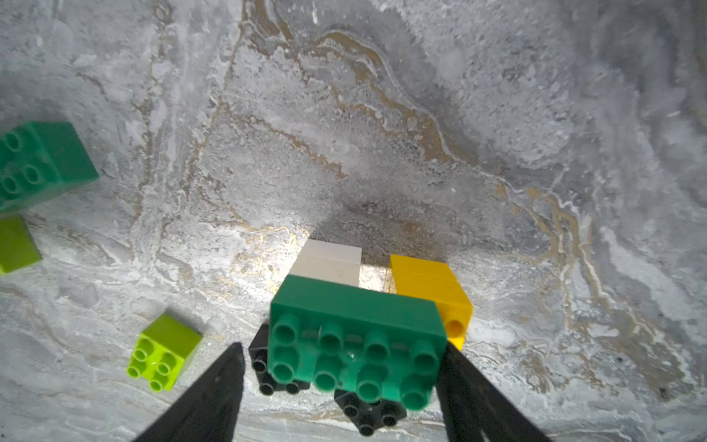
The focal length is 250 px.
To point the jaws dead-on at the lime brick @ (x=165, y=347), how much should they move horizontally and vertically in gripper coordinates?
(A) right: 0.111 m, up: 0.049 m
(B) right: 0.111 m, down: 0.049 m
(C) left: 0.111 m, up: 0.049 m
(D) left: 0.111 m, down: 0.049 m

(D) left: 0.111 m, down: 0.049 m

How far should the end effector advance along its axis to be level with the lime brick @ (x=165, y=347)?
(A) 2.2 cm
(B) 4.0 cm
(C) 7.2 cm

(B) 4.0 cm

